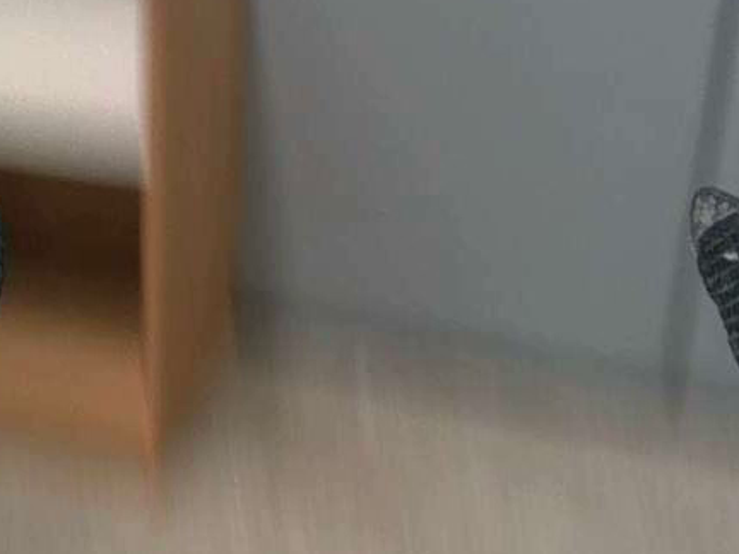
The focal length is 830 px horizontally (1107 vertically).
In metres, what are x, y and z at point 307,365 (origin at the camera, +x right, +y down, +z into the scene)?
(-0.084, 0.086, 1.097)

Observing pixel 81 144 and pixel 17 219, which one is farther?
pixel 17 219

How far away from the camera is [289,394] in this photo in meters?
1.034

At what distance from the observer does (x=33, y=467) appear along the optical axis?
853 millimetres

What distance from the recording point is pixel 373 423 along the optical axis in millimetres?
1011

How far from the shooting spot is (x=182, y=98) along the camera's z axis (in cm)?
79.4

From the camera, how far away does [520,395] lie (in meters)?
1.072

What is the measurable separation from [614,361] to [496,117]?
10.35 inches

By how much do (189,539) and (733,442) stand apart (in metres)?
0.644

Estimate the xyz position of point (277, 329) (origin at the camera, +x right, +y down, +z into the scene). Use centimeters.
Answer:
(-12.5, 5.2, 111.9)

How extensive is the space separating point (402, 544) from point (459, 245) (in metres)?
0.309

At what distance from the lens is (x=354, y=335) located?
3.599 ft

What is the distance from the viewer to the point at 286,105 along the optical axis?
1.025 m

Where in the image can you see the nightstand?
[0,158]

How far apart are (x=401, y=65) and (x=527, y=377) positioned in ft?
1.077

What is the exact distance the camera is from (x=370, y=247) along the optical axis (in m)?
1.057

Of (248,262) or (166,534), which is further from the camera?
(248,262)
